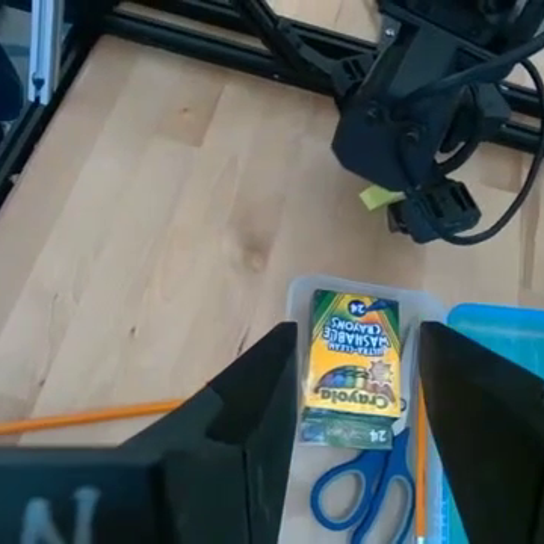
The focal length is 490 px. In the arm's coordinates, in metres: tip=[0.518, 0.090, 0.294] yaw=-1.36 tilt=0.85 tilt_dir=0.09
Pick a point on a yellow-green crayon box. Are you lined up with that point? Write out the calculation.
Yellow-green crayon box: pixel (354, 367)
Spot straight below the gripper: (267, 473)
Error right in the picture ≈ 0.060 m
Error up in the picture ≈ 0.072 m
Picture right, in the arm's axes = (cos(yaw), sin(yaw)) = (cos(-1.36), sin(-1.36)) = (0.209, -0.978)
Picture up, in the arm's axes = (-sin(yaw), cos(yaw)) = (0.978, 0.209)
Move = error right * picture right + error up * picture up = 0.060 * (0.209, -0.978) + 0.072 * (0.978, 0.209) = (0.083, -0.044) m
Target = tip + move = (0.518, 0.090) + (0.083, -0.044) = (0.601, 0.046) m
Distance to move = sqrt(0.083^2 + (-0.044)^2) = 0.094 m
Lined up (within 0.02 m)? 0.094 >= 0.02, so no
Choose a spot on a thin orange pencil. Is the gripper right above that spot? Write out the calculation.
Thin orange pencil: pixel (419, 469)
Spot straight below the gripper: (267, 473)
Error right in the picture ≈ 0.116 m
Error up in the picture ≈ 0.003 m
Picture right, in the arm's axes = (cos(yaw), sin(yaw)) = (cos(-1.36), sin(-1.36)) = (0.209, -0.978)
Picture up, in the arm's axes = (-sin(yaw), cos(yaw)) = (0.978, 0.209)
Move = error right * picture right + error up * picture up = 0.116 * (0.209, -0.978) + 0.003 * (0.978, 0.209) = (0.027, -0.113) m
Target = tip + move = (0.518, 0.090) + (0.027, -0.113) = (0.545, -0.023) m
Distance to move = sqrt(0.027^2 + (-0.113)^2) = 0.116 m
Lined up (within 0.02 m)? 0.116 >= 0.02, so no
